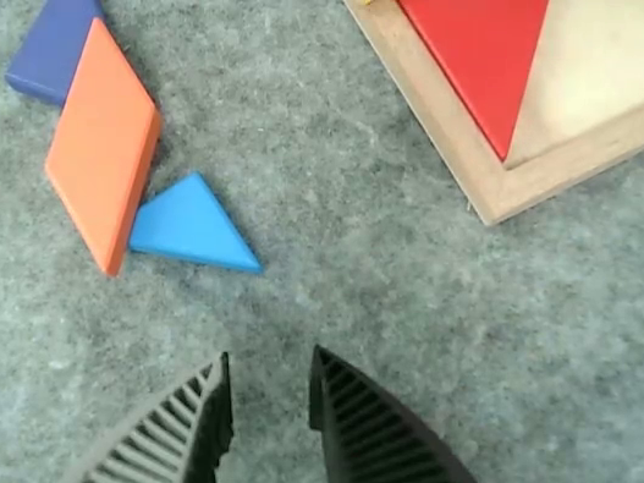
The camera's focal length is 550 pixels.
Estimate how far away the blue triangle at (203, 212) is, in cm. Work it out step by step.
Real size ≈ 2.1 cm
Opposite edges: (194, 262), (208, 186)
Size in the image = √((208 − 194)² + (262 − 186)²) = 77 px
Depth = focal length × real size / size in the image = 550 × 2.1 / 77 = 15.0 cm
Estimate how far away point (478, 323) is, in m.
0.15
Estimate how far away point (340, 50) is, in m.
0.17
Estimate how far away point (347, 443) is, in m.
0.10
